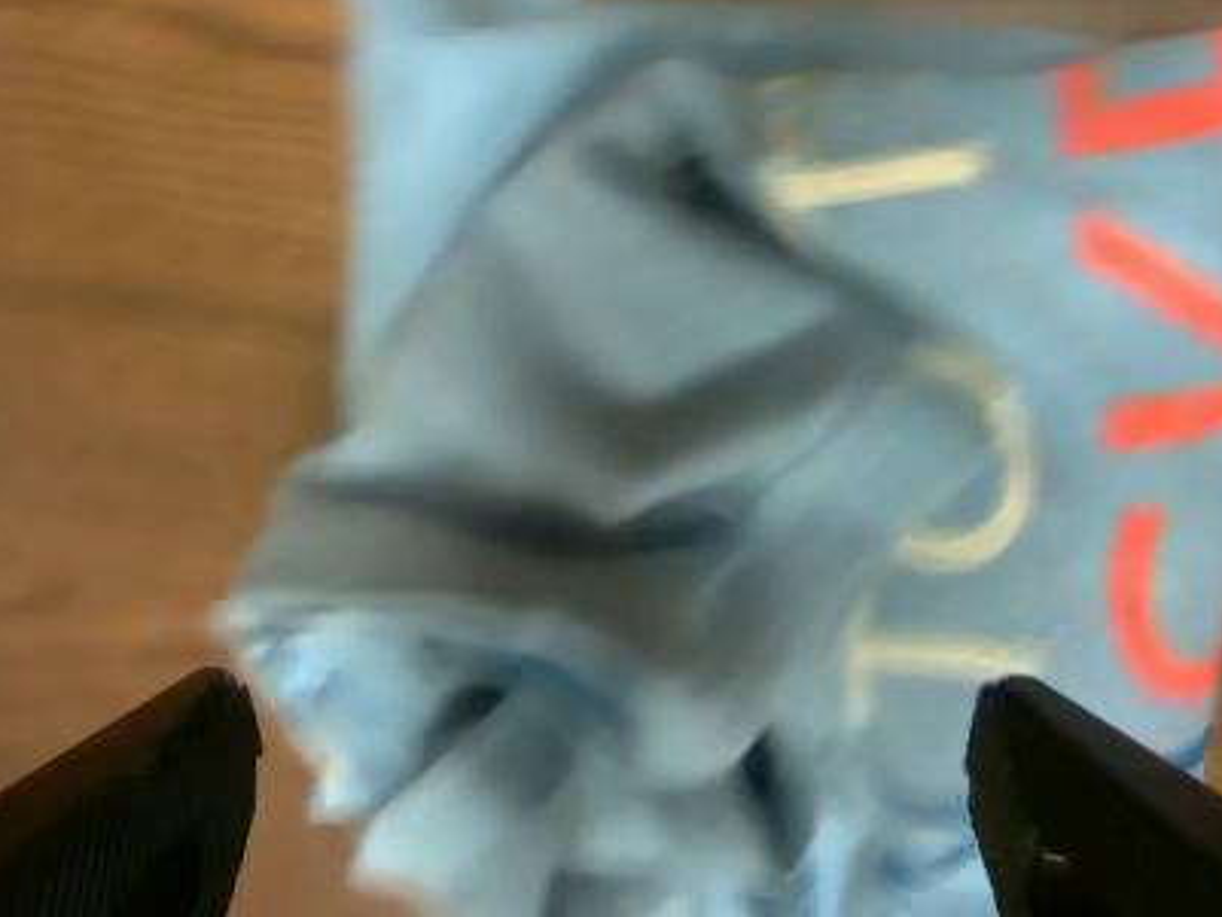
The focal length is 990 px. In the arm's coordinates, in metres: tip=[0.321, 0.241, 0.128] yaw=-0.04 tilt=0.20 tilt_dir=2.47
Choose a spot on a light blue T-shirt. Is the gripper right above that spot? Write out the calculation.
Light blue T-shirt: at (802, 342)
Going straight down, the gripper lands at: (693, 408)
Offset right in the picture ≈ 0.019 m
Offset up in the picture ≈ 0.011 m
Picture right, in the arm's axes = (cos(yaw), sin(yaw)) = (cos(-0.04), sin(-0.04)) = (0.999, -0.040)
Picture up, in the arm's axes = (-sin(yaw), cos(yaw)) = (0.040, 0.999)
Move = offset right × picture right + offset up × picture up = 0.019 × (0.999, -0.040) + 0.011 × (0.040, 0.999) = (0.019, 0.010) m
Target = tip + move = (0.321, 0.241) + (0.019, 0.010) = (0.340, 0.251) m
Distance to move = √(0.019² + 0.010²) = 0.021 m
Lined up (within 0.02 m)? 0.021 ≥ 0.02, so no
